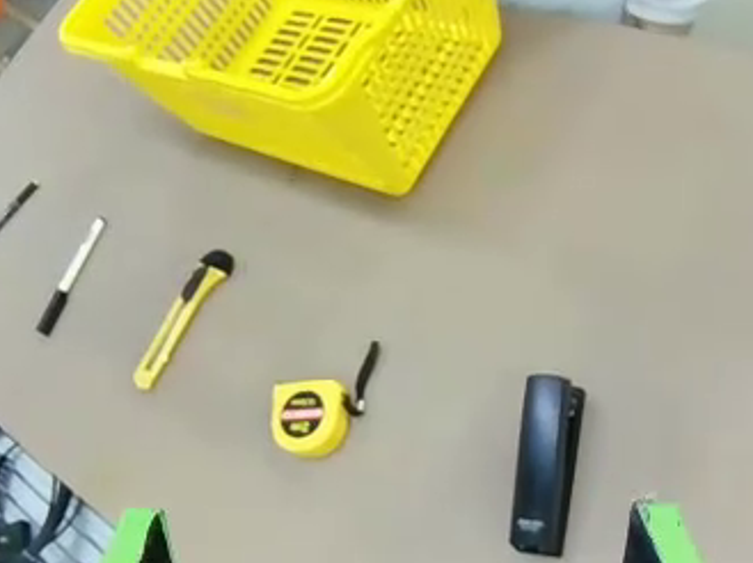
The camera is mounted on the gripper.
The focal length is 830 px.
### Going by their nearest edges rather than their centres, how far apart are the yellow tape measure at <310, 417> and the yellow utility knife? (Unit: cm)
12.9 cm

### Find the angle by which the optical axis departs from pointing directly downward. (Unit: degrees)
36 degrees

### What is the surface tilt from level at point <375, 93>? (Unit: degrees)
77 degrees

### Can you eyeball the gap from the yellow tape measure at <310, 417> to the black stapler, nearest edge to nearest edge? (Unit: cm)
14.1 cm

